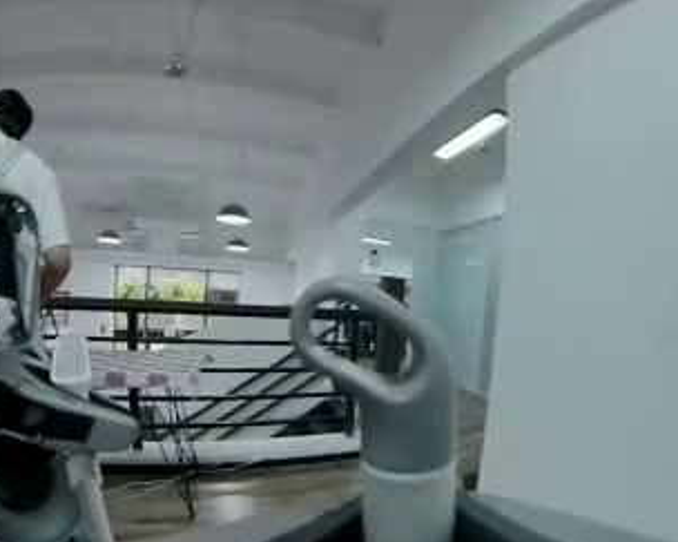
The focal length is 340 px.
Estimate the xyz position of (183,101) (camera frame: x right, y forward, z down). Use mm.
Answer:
(-1913, 3986, -2062)

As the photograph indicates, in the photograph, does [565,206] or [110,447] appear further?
[565,206]

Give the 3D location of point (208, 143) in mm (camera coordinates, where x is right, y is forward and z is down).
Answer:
(-1868, 4798, -1808)

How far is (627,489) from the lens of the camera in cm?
53.8

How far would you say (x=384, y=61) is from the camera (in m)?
2.671

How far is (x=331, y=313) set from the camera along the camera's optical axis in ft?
7.154

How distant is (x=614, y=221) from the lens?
0.738 metres

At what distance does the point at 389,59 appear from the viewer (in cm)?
258.8

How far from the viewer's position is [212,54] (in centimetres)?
326.5

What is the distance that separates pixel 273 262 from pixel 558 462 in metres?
5.349

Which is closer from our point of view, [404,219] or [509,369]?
[509,369]

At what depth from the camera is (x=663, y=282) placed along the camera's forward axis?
0.578 m

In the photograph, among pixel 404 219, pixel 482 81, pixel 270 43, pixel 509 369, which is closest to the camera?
pixel 509 369

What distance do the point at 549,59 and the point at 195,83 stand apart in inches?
149.34

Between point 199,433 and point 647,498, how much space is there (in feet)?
7.544

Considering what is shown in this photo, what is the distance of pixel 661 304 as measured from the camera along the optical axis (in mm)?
577

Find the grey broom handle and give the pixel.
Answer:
[407, 505]

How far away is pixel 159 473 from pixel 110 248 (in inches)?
191.11
